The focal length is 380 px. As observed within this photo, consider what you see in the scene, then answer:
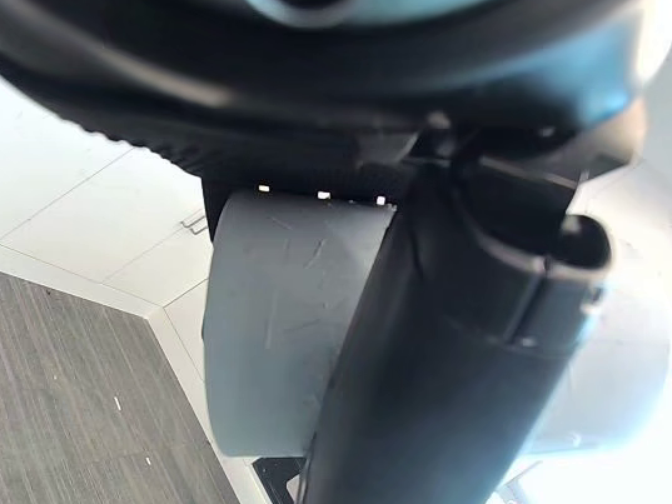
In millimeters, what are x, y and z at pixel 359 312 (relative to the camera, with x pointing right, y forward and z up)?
(4, 65, -10)

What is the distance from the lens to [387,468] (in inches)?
2.39

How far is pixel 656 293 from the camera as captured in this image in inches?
3.55

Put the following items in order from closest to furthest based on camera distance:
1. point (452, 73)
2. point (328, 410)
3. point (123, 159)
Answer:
point (452, 73)
point (328, 410)
point (123, 159)

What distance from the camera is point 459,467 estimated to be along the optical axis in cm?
5.9

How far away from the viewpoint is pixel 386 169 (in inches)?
2.85

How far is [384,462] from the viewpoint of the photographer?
6.1 centimetres

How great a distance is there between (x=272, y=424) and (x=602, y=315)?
0.082m

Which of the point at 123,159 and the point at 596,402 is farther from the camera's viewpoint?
the point at 123,159

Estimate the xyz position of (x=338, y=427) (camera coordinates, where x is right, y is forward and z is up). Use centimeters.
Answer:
(0.0, 6.5, -3.1)

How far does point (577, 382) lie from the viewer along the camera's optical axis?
8.6 centimetres

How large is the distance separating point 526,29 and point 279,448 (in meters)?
0.083

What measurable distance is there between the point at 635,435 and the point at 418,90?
97 millimetres

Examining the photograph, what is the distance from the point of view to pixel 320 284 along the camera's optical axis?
3.18 inches

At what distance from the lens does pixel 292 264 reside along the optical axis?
8.2 cm

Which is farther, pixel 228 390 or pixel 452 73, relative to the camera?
pixel 228 390

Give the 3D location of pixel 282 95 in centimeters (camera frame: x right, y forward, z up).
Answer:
(-0.6, 4.7, 1.8)

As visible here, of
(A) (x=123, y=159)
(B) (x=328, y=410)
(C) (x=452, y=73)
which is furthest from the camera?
(A) (x=123, y=159)

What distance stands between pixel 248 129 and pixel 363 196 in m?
0.046

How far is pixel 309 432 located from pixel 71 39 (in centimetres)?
7.3

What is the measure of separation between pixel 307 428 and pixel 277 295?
2.9 centimetres

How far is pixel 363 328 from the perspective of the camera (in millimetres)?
62

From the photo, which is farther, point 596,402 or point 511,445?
point 596,402
